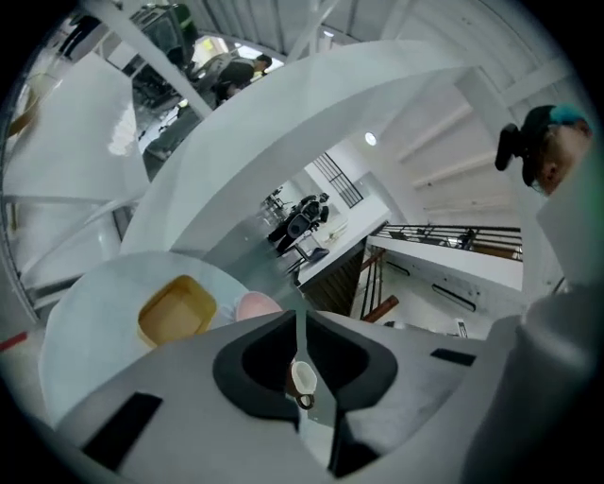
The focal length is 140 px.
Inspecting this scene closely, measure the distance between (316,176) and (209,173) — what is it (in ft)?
18.697

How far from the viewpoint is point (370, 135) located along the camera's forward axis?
4.348 m

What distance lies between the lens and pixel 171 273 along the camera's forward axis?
0.267 metres

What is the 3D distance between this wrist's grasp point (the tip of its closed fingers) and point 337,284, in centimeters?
313.2

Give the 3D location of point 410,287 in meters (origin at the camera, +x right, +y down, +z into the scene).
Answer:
(2.893, 1.213, 3.156)

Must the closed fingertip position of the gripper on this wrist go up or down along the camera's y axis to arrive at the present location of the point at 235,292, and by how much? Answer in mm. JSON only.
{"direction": "down", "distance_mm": 113}

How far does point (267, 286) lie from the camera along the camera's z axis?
64.84 inches

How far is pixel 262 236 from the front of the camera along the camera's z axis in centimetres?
270.2

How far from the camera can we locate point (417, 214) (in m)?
4.954

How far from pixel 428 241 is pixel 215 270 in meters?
4.528

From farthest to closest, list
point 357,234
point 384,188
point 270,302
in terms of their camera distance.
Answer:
1. point 384,188
2. point 357,234
3. point 270,302

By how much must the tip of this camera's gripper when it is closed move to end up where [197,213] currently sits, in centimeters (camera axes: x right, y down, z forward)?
(-24.9, -12.1, 17.5)

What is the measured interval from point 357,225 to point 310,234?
0.952 m

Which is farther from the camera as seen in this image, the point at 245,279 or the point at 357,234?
the point at 357,234

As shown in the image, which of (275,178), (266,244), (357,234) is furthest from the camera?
(266,244)

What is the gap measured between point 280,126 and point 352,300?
349.7 cm

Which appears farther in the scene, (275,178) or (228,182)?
(275,178)

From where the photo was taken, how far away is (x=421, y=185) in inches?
168.20

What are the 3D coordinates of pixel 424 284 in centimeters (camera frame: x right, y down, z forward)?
(315.5, 107.3, 291.0)

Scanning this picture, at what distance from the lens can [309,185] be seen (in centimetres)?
537.5

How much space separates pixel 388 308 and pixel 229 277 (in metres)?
2.888

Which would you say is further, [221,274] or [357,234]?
[357,234]

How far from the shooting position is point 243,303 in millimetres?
392

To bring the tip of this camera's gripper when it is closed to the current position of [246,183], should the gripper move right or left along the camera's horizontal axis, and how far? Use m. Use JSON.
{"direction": "left", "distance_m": 0.147}

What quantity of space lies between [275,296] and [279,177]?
149.9 cm

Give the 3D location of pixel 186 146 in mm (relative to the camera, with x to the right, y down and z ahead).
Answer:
(-302, -251, 270)

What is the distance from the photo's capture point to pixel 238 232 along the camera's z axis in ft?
6.544
